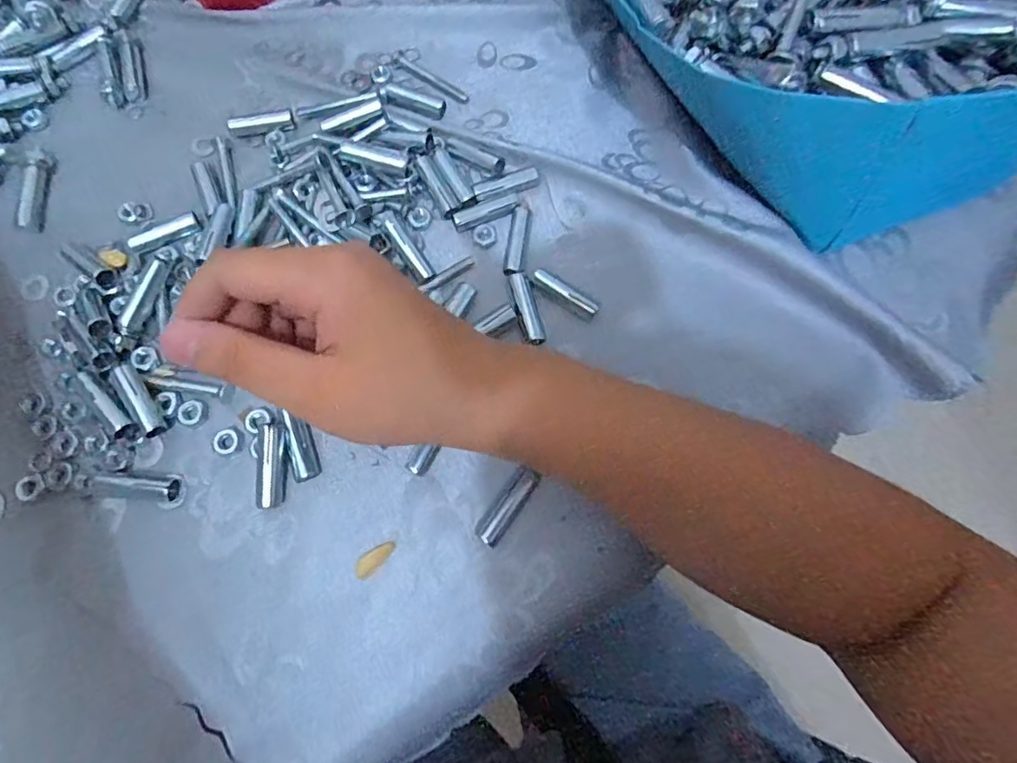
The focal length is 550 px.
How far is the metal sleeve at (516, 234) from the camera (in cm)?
30.6
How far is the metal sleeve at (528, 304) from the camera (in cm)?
29.3
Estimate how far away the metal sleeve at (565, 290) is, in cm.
29.5
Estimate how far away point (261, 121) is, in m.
0.333
